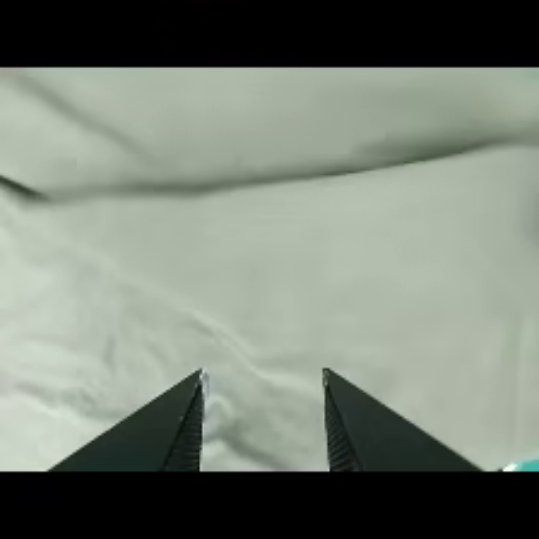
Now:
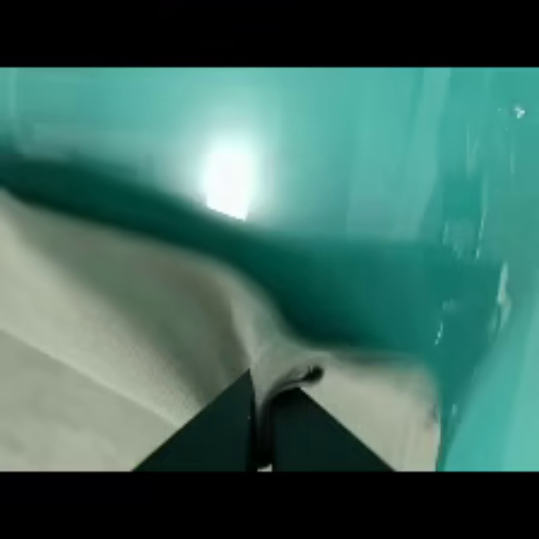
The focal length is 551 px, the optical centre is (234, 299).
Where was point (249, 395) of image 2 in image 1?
on the gripper
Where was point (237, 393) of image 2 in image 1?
on the gripper
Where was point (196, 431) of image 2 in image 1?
on the gripper
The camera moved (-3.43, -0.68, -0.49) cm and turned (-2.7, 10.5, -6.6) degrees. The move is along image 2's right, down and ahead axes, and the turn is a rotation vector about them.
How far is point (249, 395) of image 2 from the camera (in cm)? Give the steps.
Match in image 1: it moves with the camera, so can't triangulate
Depth by eye: about 14.5 cm
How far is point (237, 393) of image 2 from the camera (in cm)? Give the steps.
Match in image 1: it moves with the camera, so can't triangulate
Depth by eye: about 14.5 cm
